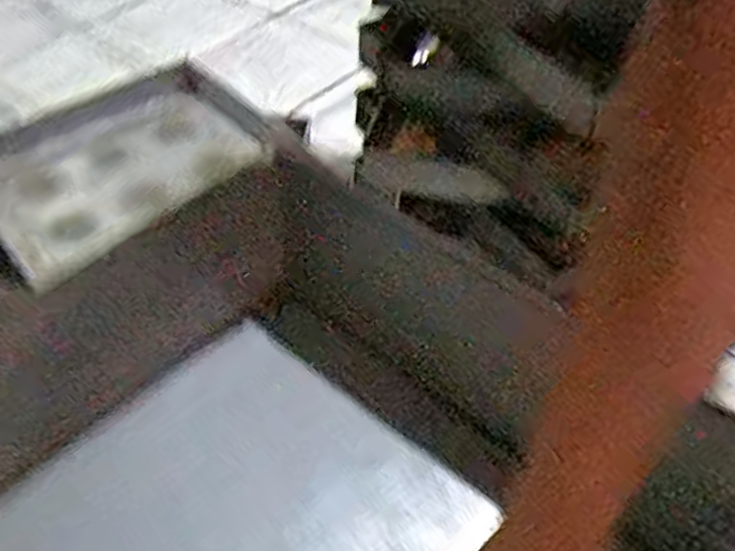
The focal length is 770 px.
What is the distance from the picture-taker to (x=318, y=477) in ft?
2.197

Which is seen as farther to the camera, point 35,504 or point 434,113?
point 434,113

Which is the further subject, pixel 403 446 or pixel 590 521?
pixel 403 446

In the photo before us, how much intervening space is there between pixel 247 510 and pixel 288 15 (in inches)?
52.74

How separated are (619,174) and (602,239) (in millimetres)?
82

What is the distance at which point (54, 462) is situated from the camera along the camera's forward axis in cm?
63.5

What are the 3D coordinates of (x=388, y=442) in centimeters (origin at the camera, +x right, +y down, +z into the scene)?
(1.9, 15.0, 69.0)

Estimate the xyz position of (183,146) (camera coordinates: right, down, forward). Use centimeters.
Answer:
(-31.7, -22.3, 130.3)

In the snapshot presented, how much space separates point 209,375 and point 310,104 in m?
0.841

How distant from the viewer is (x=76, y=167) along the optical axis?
3.940 feet

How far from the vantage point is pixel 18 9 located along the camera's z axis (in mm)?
1632

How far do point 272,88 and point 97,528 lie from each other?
3.344 ft

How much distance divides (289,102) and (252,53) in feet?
0.708

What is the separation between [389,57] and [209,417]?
19.00 inches

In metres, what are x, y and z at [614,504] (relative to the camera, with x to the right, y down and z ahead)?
(0.104, 0.098, 0.333)

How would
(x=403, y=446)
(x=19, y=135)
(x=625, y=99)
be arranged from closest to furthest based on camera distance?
(x=403, y=446)
(x=625, y=99)
(x=19, y=135)

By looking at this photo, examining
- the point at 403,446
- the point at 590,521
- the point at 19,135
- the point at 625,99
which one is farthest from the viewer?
the point at 19,135

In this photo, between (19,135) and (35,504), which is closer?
(35,504)

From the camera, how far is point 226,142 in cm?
133.8

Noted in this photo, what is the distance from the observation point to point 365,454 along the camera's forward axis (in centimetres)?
67.6

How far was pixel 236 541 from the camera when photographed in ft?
2.063

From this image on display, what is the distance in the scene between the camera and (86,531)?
0.610 meters

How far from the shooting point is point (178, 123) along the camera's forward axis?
4.341ft
